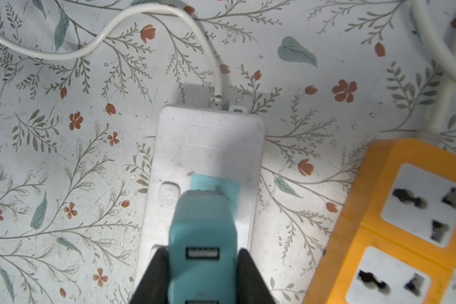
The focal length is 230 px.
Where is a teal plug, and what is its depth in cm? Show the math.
Position in the image: (203, 253)
Edge pixels: (169, 262), (236, 263)
Span in pixels = √((236 − 169)² + (263 − 262)²) = 67 px
Actual span ≈ 2.4 cm
Distance from the camera = focal length × actual span / span in pixels = 230 × 2.4 / 67 = 8.2 cm
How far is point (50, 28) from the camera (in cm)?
24.0
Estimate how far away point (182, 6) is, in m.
0.208
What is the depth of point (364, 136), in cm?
16.6
